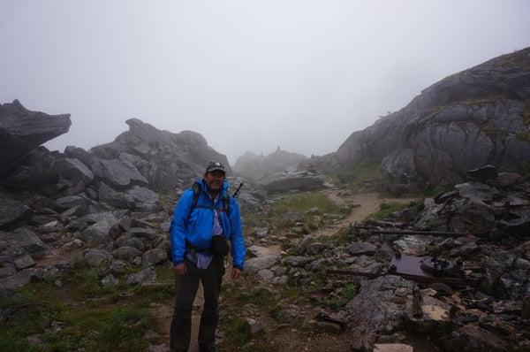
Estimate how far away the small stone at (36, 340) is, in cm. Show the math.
Endpoints: (27, 340), (42, 340)
Physical span ≈ 29.2 cm
Span in pixels = 42 − 27 = 15 px
Focal length ≈ 320 px
Distance from the camera = focal length × physical span / span in pixels = 320 × 29.2 / 15 = 622.9 cm
